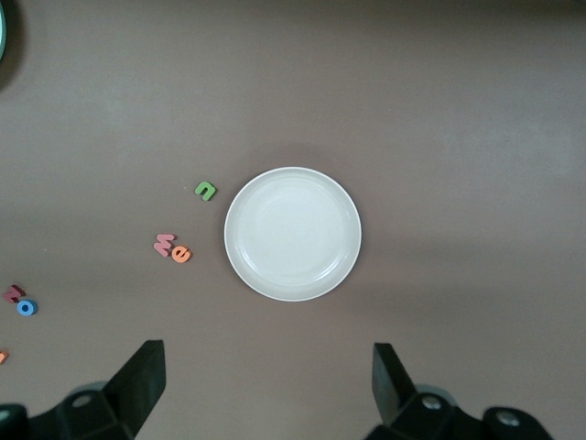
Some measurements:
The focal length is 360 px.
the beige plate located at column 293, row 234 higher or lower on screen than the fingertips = higher
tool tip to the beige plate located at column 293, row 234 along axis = 370 millimeters
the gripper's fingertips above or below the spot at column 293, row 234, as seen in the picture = below
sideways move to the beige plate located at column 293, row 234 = right 12 millimeters
